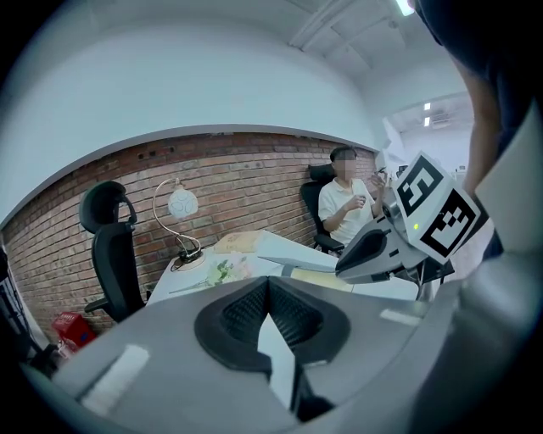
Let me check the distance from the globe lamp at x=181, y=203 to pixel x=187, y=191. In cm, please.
approx 7 centimeters

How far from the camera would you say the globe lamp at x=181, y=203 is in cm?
The globe lamp at x=181, y=203 sits about 48 centimeters away.

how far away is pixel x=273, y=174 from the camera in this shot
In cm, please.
Its depth is about 93 centimeters.

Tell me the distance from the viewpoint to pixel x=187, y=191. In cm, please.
Roughly 52 centimeters.

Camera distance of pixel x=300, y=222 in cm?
I'd say 106 centimeters.

